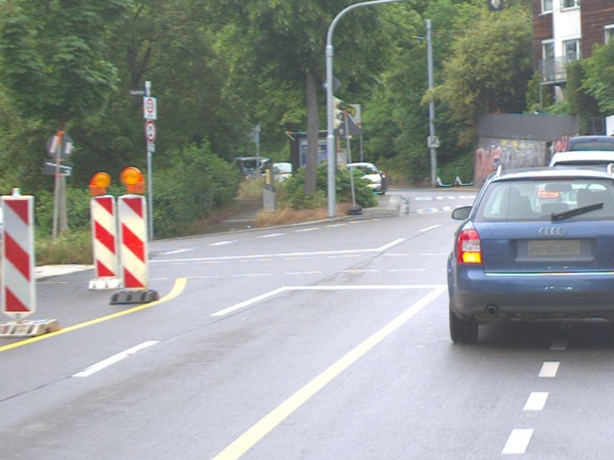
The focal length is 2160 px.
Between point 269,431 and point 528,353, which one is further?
point 528,353

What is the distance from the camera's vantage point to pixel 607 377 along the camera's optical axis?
15.2 metres

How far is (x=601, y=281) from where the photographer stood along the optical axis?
16.2m

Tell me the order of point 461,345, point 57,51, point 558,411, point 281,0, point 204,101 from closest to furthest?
1. point 558,411
2. point 461,345
3. point 57,51
4. point 281,0
5. point 204,101

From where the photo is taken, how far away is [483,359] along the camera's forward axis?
650 inches

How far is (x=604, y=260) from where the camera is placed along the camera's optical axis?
52.9ft

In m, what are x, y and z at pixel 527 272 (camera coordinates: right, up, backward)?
(1.67, -0.32, -16.28)

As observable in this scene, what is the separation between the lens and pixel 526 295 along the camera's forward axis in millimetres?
16188

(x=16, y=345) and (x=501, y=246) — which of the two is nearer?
(x=501, y=246)

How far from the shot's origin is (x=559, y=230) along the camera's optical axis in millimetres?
16279

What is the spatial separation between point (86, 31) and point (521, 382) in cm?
2104

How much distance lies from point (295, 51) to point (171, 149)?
23.2ft

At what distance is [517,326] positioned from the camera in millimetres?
16480

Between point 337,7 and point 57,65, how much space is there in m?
25.8

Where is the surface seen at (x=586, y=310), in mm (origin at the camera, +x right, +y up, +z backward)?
(2099, -602, -16173)

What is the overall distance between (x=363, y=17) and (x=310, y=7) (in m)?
1.50

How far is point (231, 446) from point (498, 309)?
5080 mm

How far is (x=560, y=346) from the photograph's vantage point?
17123 mm

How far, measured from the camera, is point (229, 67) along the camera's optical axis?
61087 millimetres

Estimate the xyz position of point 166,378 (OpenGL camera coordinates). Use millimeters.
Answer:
(-991, -1044, -15390)

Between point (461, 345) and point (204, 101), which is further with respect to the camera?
point (204, 101)

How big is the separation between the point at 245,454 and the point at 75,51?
24150 mm

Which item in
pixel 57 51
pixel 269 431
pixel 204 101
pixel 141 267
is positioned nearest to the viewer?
pixel 269 431
